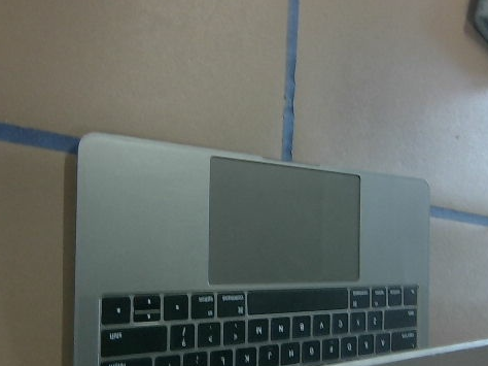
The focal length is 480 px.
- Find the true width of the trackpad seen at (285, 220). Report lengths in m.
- 0.085 meters
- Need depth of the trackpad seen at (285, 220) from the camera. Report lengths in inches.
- 13.7 inches
